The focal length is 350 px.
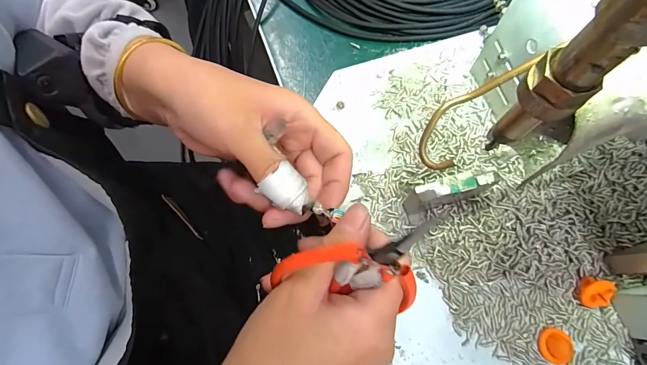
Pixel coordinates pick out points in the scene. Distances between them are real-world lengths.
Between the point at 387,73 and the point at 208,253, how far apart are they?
248 mm

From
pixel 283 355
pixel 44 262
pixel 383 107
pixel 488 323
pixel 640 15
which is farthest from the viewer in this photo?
pixel 383 107

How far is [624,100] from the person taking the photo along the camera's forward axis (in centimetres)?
12.9

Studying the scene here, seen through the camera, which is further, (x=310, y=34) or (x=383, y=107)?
(x=310, y=34)

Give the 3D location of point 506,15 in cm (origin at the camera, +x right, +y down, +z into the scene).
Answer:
(11.1, -10.2, 21.5)

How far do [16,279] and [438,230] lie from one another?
238 mm

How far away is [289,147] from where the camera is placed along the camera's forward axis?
20.6 centimetres

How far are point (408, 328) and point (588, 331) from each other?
110mm

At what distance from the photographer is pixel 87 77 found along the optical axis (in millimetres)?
217

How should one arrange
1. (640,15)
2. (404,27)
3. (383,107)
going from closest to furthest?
(640,15)
(383,107)
(404,27)

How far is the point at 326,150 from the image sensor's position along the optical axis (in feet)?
0.663

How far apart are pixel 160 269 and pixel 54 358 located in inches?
5.70

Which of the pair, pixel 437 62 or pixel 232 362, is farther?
pixel 437 62

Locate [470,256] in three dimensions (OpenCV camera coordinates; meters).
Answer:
(0.096, 0.048, 0.229)

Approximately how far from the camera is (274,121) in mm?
193

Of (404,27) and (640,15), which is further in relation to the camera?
(404,27)

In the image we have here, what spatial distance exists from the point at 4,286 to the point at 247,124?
0.476ft

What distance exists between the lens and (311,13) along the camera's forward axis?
30.7 cm

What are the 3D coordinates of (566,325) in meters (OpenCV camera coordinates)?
(0.151, 0.089, 0.219)

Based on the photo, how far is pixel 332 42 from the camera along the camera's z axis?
29.9cm

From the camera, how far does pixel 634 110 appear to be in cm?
12.9

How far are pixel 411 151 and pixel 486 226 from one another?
7.0 centimetres

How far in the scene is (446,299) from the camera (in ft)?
0.741
